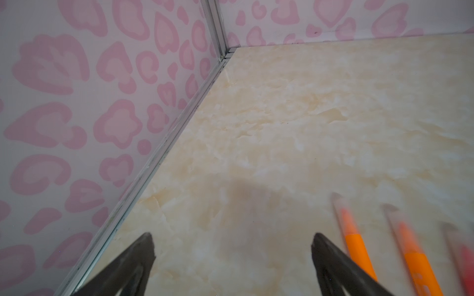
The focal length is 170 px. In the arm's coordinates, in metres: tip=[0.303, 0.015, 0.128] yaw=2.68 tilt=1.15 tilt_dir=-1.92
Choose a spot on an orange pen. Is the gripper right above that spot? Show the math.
Orange pen: at (422, 273)
Going straight down, the gripper lands at: (254, 266)
Error right in the image ≈ 0.145 m
Error up in the image ≈ -0.011 m
Image right, in the arm's axes = (cos(yaw), sin(yaw)) = (cos(2.68), sin(2.68)) = (-0.895, 0.445)
Image up, in the arm's axes = (-sin(yaw), cos(yaw)) = (-0.445, -0.895)
Move = error right · image right + error up · image up = 0.145 · (-0.895, 0.445) + (-0.011) · (-0.445, -0.895) = (-0.125, 0.074) m
Target = tip + move = (0.303, 0.015) + (-0.125, 0.074) = (0.178, 0.089) m
Distance to move = √((-0.125)² + 0.074²) = 0.145 m
Lined up (within 0.02 m)? 0.145 ≥ 0.02, so no
